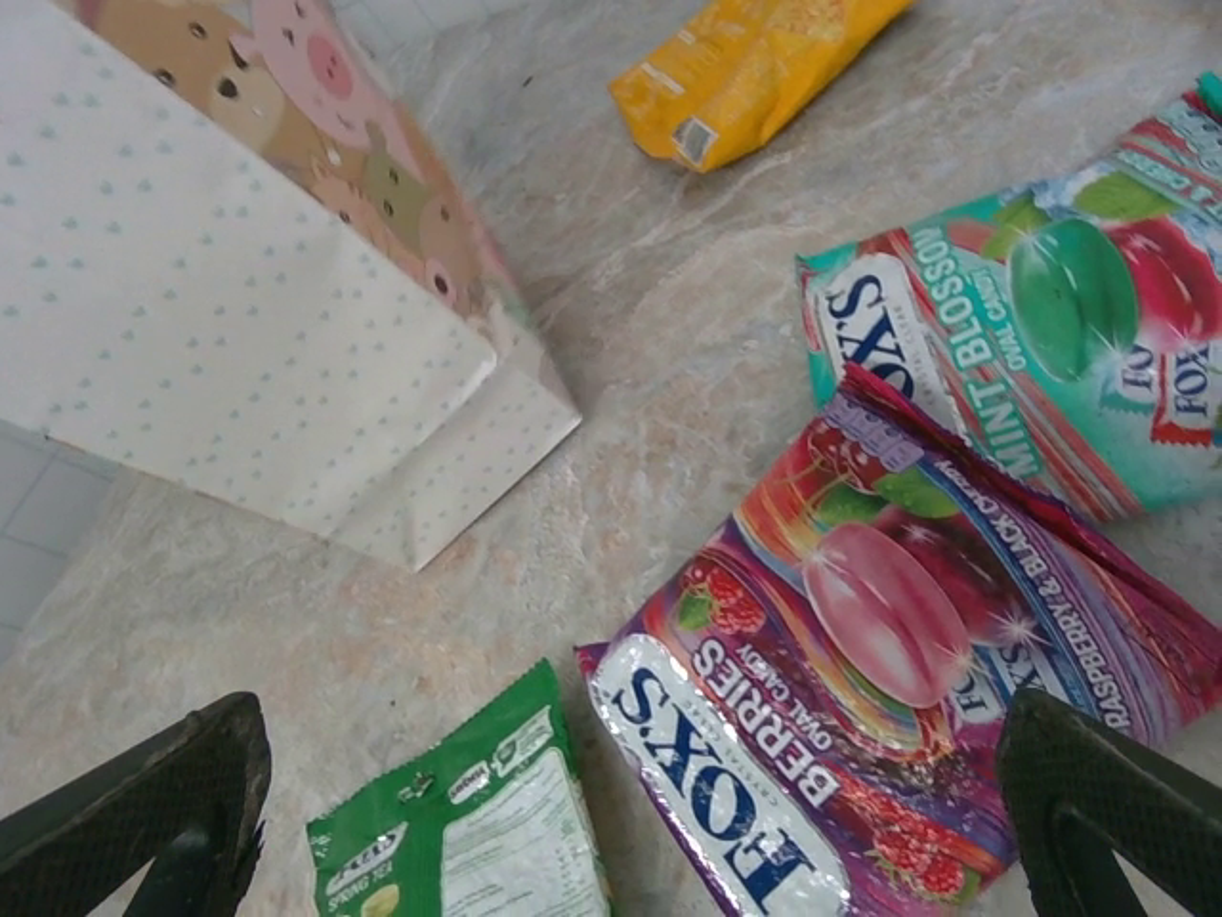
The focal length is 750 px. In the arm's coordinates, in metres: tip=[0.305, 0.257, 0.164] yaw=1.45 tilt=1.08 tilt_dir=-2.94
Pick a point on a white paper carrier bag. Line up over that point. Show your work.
White paper carrier bag: pixel (249, 323)
Where the gripper would land: (887, 818)
Error right in the picture ≈ -0.138 m
Error up in the picture ≈ 0.133 m
Picture right, in the arm's axes = (cos(yaw), sin(yaw)) = (cos(1.45), sin(1.45)) = (0.121, 0.993)
Picture up, in the arm's axes = (-sin(yaw), cos(yaw)) = (-0.993, 0.121)
Move = error right × picture right + error up × picture up = -0.138 × (0.121, 0.993) + 0.133 × (-0.993, 0.121) = (-0.149, -0.121) m
New position = tip + move = (0.305, 0.257) + (-0.149, -0.121) = (0.156, 0.136) m
Distance to move = √((-0.149)² + (-0.121)²) = 0.192 m
Lined up already (within 0.02 m)? 0.192 ≥ 0.02, so no
